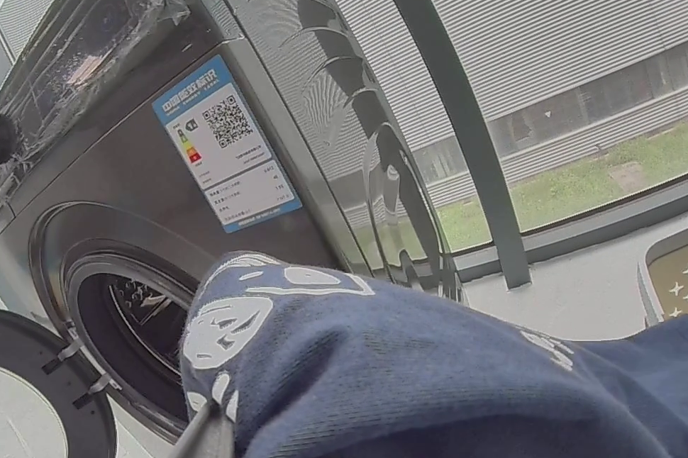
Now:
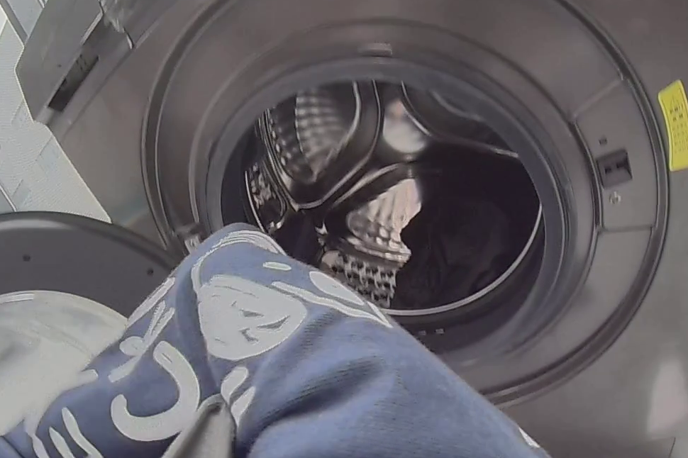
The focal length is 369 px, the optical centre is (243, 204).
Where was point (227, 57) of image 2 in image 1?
[65, 240]
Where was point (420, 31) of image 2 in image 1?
[154, 259]
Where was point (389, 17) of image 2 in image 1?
[137, 247]
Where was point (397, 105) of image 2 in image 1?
hidden
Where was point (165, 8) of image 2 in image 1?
[27, 204]
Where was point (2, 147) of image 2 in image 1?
out of view
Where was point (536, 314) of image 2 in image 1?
hidden
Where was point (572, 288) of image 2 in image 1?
hidden
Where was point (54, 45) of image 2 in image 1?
out of view
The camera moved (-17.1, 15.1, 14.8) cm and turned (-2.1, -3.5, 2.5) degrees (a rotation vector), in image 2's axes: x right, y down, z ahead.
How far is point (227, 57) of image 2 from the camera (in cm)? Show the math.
Same point in image 1: (65, 240)
Lens distortion: too large to triangulate
Depth by eye ≈ 27.5 cm
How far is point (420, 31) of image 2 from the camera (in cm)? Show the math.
Same point in image 1: (154, 259)
Lens distortion: too large to triangulate
Depth by eye ≈ 20.3 cm
